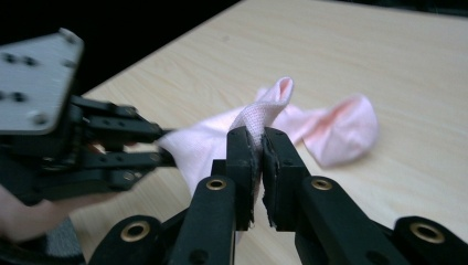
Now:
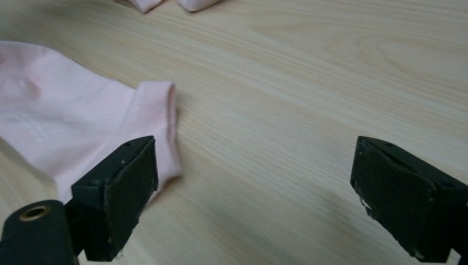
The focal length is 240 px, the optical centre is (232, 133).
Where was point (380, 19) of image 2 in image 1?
out of view
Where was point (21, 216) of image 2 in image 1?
on the gripper
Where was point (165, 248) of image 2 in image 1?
out of view
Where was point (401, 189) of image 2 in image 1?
on the gripper
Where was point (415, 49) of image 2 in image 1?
out of view
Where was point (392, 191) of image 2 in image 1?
on the gripper
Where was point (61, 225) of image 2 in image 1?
on the gripper
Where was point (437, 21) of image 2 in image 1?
out of view
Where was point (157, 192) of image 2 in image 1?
out of view
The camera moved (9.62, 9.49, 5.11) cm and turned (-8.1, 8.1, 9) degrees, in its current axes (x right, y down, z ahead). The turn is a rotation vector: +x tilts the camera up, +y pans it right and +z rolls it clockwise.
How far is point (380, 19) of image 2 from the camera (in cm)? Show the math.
Same point in image 1: out of view, so can't triangulate
Depth by eye ~ 17.3 cm
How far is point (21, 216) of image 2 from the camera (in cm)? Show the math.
Same point in image 1: it moves with the camera, so can't triangulate
Depth by eye ~ 5.5 cm
